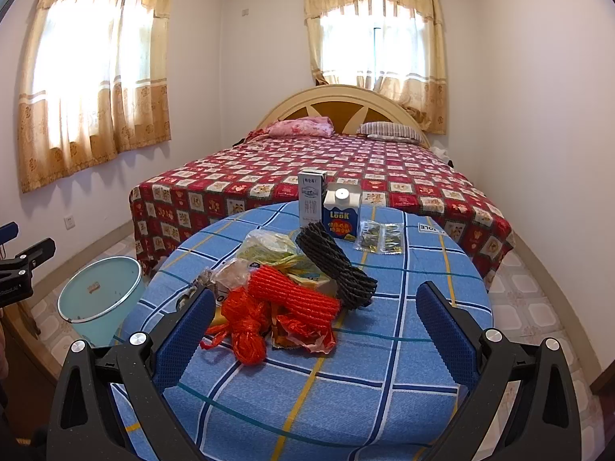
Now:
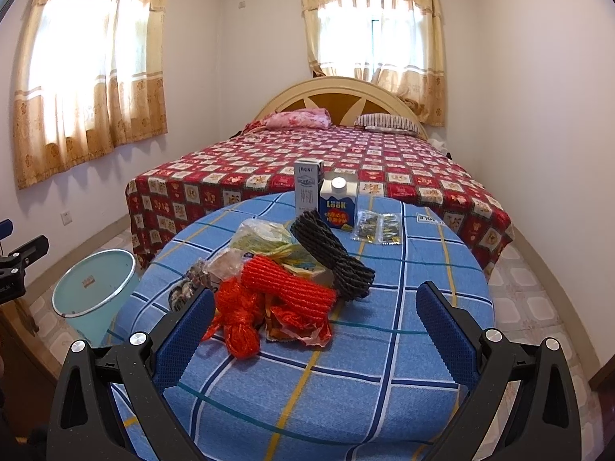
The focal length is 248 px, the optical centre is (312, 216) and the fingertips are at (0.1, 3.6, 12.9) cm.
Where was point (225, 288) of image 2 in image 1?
[233, 297]
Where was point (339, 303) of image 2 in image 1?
[342, 311]
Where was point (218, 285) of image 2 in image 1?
[226, 294]
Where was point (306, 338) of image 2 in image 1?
[311, 345]
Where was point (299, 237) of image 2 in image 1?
[304, 248]
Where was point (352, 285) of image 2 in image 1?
[355, 294]
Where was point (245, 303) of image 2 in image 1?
[252, 312]
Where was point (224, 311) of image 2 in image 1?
[232, 320]
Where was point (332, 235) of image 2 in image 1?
[336, 247]
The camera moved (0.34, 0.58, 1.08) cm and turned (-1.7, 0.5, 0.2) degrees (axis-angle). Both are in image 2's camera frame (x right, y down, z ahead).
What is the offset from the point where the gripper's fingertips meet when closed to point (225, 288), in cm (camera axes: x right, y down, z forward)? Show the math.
Same point in image 1: (233, 297)
Lens distortion: small
With the camera's turn undone = (233, 297) rotated by (1.7, -0.5, -0.2) degrees = (232, 289)
Disparity in x = 232 − 225 = 7 px, too small to triangulate
Depth ≈ 25.1 cm
Right of the camera ≈ -9.5 cm
Down from the camera ≈ 7.9 cm
Offset = (right, down, depth) − fingertips = (-9.5, 7.9, 25.1) − (0.1, 3.6, 12.9) = (-9.6, 4.3, 12.2) cm
Between the fingers? no
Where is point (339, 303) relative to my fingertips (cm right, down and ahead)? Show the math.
Same point in image 1: (342, 311)
Lens distortion: small
With the camera's turn undone = (342, 311) rotated by (1.7, -0.5, -0.2) degrees = (340, 302)
Disparity in x = 340 − 339 = 1 px, too small to triangulate
Depth ≈ 32.0 cm
Right of the camera ≈ 3.6 cm
Down from the camera ≈ 11.7 cm
Offset = (right, down, depth) − fingertips = (3.6, 11.7, 32.0) − (0.1, 3.6, 12.9) = (3.5, 8.1, 19.1) cm
Between the fingers? no
